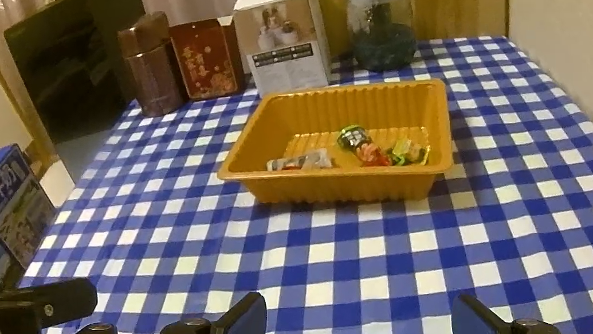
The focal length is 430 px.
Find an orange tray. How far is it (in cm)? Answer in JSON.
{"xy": [295, 123], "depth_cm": 64.4}
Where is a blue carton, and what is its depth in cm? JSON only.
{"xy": [5, 196], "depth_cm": 80.2}
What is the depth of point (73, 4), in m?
0.774
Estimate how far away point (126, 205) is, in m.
0.576
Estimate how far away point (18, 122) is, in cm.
128.2
